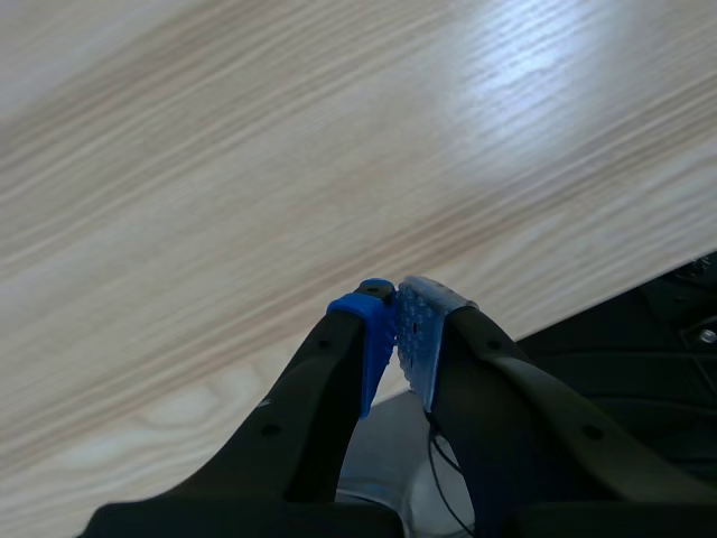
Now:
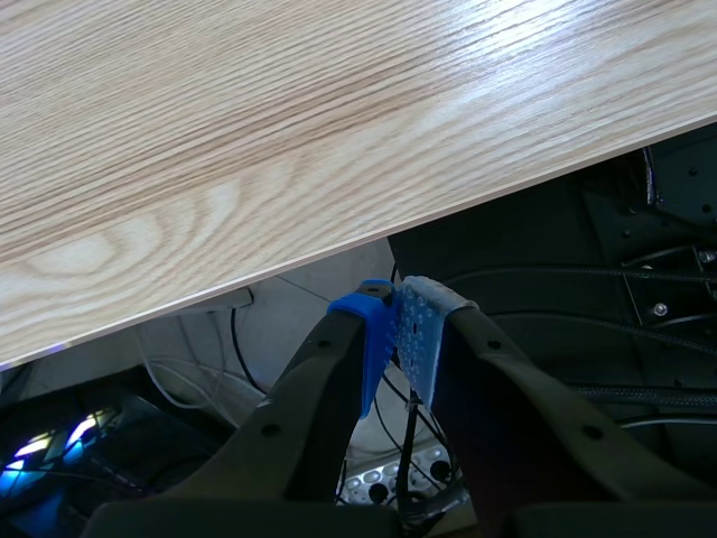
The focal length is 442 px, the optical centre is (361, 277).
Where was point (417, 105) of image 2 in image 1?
[482, 247]
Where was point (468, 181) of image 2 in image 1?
[540, 311]
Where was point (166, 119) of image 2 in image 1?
[257, 278]
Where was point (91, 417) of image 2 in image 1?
hidden
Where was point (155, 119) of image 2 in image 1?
[247, 279]
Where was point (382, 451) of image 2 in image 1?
[449, 534]
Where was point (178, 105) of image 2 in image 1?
[267, 265]
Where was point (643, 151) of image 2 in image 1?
hidden
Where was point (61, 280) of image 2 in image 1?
[171, 431]
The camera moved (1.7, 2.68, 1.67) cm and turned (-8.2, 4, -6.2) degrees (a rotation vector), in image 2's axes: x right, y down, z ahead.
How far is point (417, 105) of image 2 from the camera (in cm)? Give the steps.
Same point in image 1: (482, 247)
Lens distortion: small
Without the rotation = (482, 247) rotated by (8.2, -4, 6.2) degrees = (457, 195)
Shift in y = 195 - 105 = 90 px
Pixels from centre = 195 - 277 = -82 px
Depth = (focal length * move down - pixels from centre * move ahead) / shift = (442 * 2.68 - (-82) * 1.67) / 90 = (1184.56 - (-136.94)) / 90 = 1321.5 / 90 = 14.7 cm
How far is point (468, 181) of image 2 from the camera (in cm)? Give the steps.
Same point in image 1: (540, 311)
Lens distortion: small
Without the rotation = (540, 311) rotated by (8.2, -4, 6.2) degrees = (503, 265)
Shift in y = 265 - 181 = 84 px
Pixels from centre = 265 - 277 = -12 px
Depth = (focal length * move down - pixels from centre * move ahead) / shift = (442 * 2.68 - (-12) * 1.67) / 84 = (1184.56 - (-20.04)) / 84 = 1204.6 / 84 = 14.3 cm
